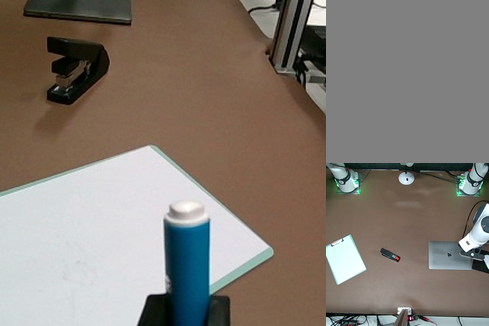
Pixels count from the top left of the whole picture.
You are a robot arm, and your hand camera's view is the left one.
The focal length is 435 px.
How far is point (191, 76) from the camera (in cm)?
75.1
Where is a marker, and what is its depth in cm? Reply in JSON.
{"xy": [187, 288], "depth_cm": 14.0}
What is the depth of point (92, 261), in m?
0.396
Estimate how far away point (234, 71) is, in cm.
79.9
